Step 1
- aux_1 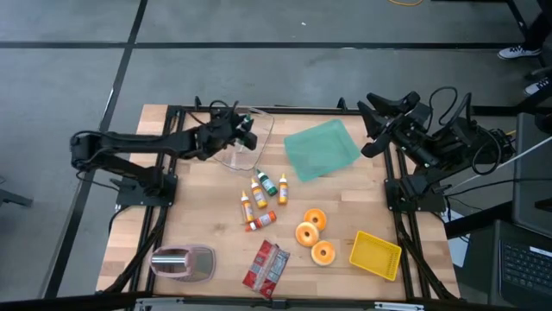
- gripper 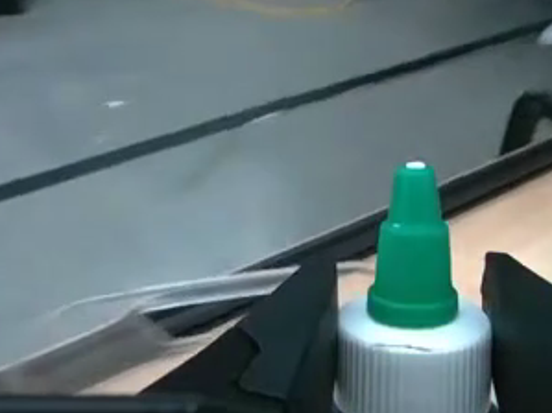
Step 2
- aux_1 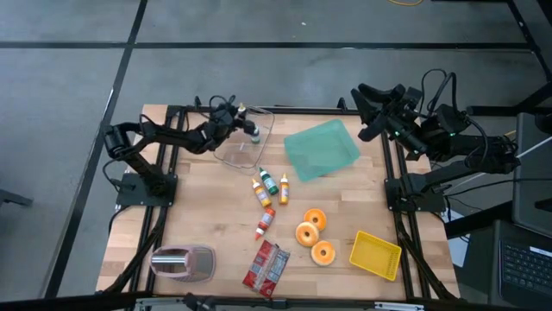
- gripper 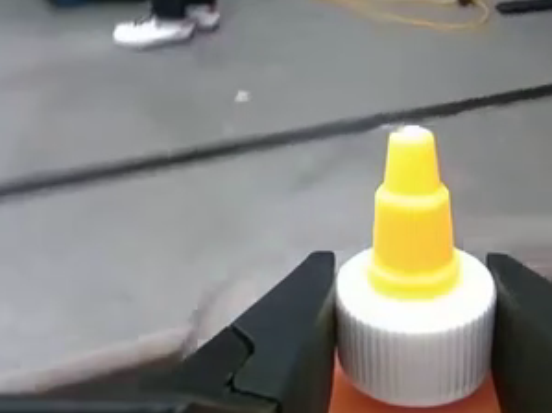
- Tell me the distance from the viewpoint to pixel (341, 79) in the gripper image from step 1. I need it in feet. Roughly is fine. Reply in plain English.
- It's 7 feet away.
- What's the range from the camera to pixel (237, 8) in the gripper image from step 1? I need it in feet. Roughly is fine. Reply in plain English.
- Approximately 9 feet.
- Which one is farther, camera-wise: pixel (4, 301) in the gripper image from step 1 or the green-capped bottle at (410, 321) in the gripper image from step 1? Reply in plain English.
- Pixel (4, 301) in the gripper image from step 1 sits farther back.
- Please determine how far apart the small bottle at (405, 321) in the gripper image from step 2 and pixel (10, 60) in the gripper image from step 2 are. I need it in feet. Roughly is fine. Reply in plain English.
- Approximately 8 feet.
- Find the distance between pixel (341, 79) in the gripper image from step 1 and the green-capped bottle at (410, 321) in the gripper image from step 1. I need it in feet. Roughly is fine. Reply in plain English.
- I get 7 feet.
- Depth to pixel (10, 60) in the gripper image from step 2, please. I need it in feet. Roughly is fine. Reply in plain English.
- The camera is 7 feet from pixel (10, 60) in the gripper image from step 2.
